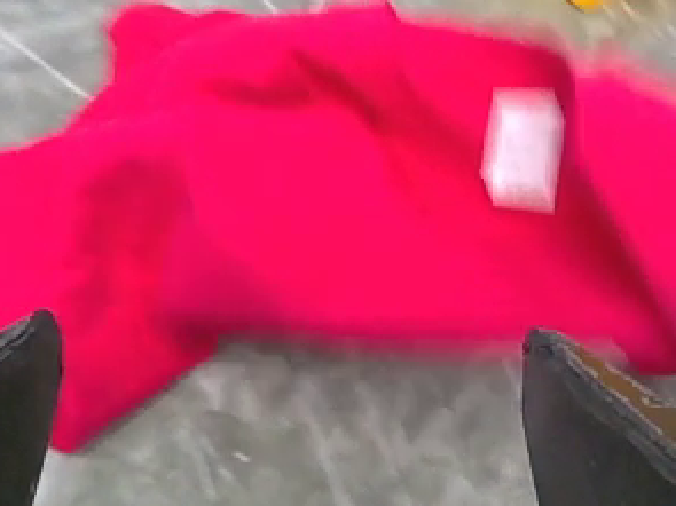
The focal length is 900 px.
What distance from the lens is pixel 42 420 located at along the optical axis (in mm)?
142

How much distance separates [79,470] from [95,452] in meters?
0.010

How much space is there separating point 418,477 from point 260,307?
110mm

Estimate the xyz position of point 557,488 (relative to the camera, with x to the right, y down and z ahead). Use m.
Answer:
(0.031, 0.033, 0.127)

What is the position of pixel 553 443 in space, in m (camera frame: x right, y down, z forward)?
(0.031, 0.027, 0.130)

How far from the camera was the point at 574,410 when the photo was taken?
12.1cm

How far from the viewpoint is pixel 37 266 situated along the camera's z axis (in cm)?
40.9

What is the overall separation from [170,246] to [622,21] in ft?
1.222

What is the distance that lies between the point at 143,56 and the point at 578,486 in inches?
16.83

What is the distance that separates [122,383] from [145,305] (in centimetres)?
3.6

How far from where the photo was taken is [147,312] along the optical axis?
1.333ft

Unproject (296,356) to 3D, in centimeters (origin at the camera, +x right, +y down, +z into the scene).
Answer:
(-2.0, 4.9, 43.1)

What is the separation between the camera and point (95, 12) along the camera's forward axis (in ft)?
1.715

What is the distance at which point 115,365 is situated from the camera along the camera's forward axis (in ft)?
1.301

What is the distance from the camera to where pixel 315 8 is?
0.558 metres

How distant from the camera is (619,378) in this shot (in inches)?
4.74

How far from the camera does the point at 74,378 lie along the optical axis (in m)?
0.389

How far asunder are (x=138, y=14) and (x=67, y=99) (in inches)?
2.78
